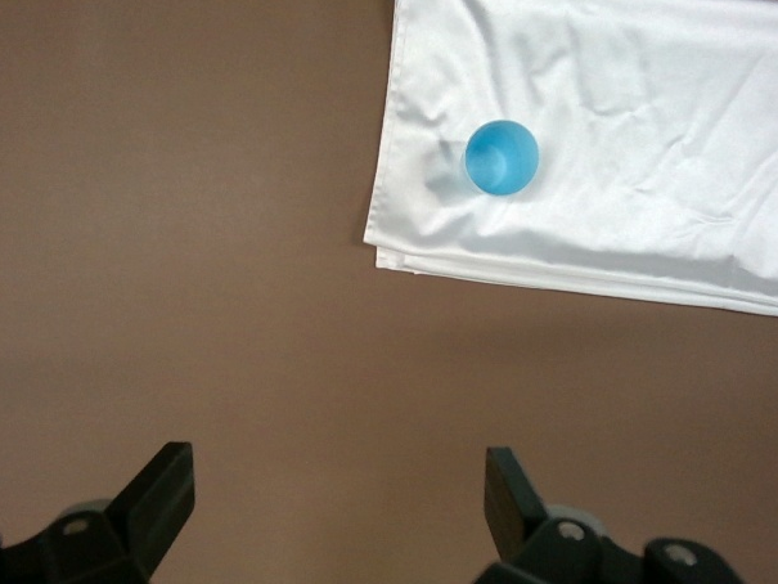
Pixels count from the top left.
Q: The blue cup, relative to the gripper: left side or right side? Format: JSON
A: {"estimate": "right"}
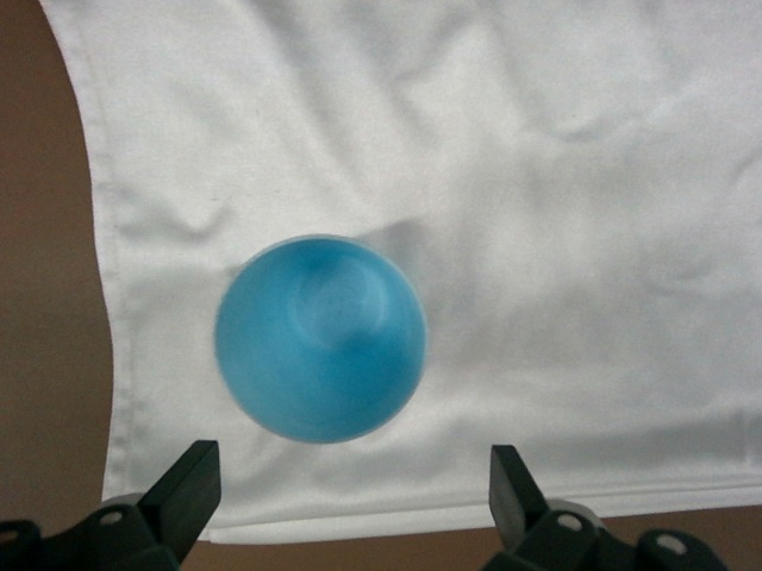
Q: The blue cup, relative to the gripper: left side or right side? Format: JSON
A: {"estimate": "left"}
